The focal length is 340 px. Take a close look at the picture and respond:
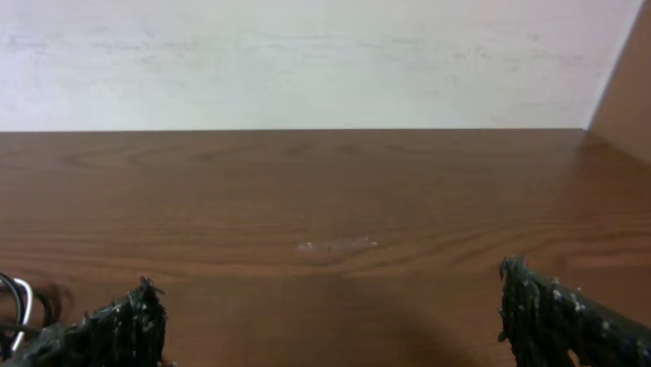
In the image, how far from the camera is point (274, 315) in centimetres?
28.5

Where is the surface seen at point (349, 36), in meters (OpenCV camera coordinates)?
(0.037, -0.232, 0.542)

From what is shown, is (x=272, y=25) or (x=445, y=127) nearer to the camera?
(x=272, y=25)

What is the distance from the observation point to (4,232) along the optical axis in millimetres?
360

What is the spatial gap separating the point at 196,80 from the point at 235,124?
9.4 cm

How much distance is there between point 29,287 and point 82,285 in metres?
0.040

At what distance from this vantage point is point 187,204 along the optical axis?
16.29 inches

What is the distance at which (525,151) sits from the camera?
56.4 centimetres

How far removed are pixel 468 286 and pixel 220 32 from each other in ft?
1.597

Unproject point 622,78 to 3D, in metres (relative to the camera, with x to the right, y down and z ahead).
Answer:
(0.500, -0.176, 0.578)

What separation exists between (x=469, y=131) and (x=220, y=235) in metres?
0.485

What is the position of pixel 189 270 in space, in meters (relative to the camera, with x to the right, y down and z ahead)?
(-0.129, 0.083, 0.324)

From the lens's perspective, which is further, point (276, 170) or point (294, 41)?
point (294, 41)

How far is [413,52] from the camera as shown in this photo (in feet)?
1.841

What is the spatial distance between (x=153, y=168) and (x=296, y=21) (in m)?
0.306

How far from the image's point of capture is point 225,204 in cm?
41.6

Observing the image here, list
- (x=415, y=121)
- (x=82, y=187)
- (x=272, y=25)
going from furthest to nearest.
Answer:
1. (x=415, y=121)
2. (x=272, y=25)
3. (x=82, y=187)

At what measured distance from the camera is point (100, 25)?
507 mm

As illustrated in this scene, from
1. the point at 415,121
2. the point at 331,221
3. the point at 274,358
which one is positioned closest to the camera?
the point at 274,358

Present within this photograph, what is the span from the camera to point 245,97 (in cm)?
57.9

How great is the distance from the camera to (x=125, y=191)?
1.416 feet

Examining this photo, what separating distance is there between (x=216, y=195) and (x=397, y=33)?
37.5 centimetres

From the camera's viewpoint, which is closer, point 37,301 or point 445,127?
point 37,301
